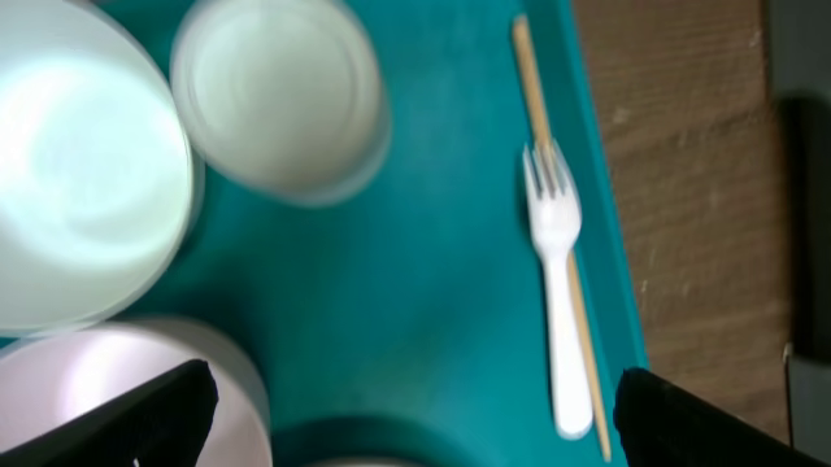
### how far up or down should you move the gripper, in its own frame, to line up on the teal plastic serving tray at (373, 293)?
Down by 4.9 centimetres

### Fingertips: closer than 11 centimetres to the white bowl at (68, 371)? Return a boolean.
False

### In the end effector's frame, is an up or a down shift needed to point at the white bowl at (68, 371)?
Down

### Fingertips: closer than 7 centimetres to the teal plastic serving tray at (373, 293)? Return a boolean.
False

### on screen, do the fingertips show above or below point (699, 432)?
Above

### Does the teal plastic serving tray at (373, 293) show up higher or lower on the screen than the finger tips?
Higher

